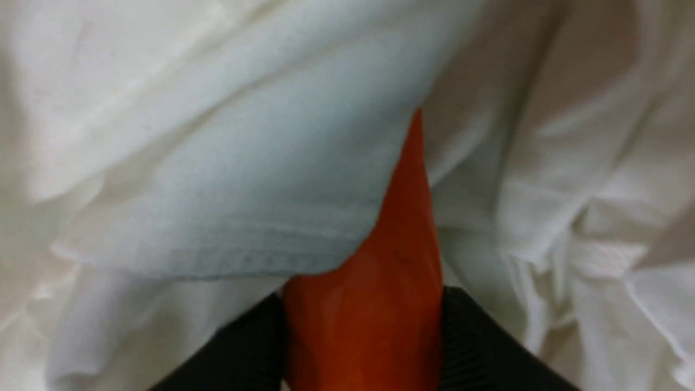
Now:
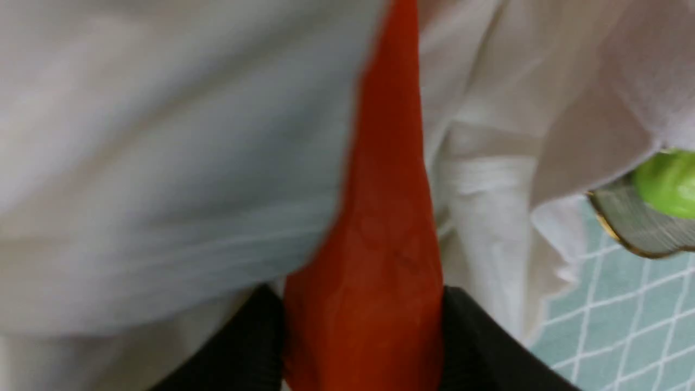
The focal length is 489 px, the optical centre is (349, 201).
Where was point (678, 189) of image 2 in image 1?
out of view
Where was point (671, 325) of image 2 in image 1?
out of view
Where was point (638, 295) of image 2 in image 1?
out of view
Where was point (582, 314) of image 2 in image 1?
out of view
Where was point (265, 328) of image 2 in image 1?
on the gripper
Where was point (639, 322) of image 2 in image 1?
out of view
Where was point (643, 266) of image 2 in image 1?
out of view
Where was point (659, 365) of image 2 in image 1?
out of view
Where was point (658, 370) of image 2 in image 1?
out of view
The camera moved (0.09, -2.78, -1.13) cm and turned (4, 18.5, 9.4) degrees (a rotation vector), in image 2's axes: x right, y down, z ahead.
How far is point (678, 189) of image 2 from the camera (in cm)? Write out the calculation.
Same point in image 1: out of view, so can't triangulate
Depth by eye ≈ 23.7 cm
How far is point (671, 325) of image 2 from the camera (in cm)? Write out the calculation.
Same point in image 1: out of view, so can't triangulate
Depth by eye ≈ 35.1 cm
